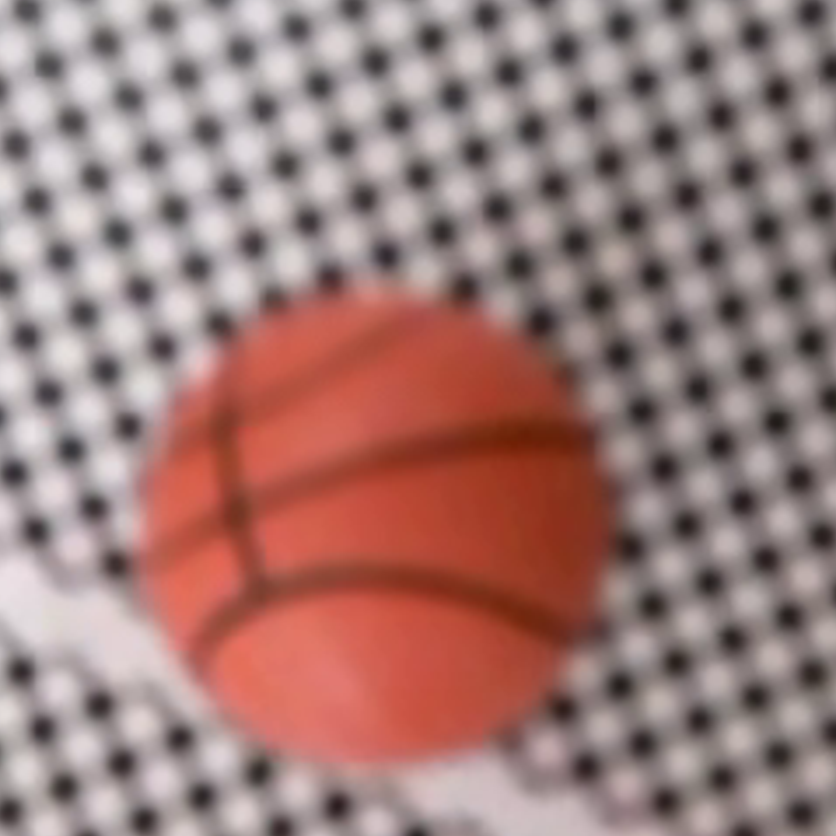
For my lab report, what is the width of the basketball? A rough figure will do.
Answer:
5cm.
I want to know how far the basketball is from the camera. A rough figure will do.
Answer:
12cm.
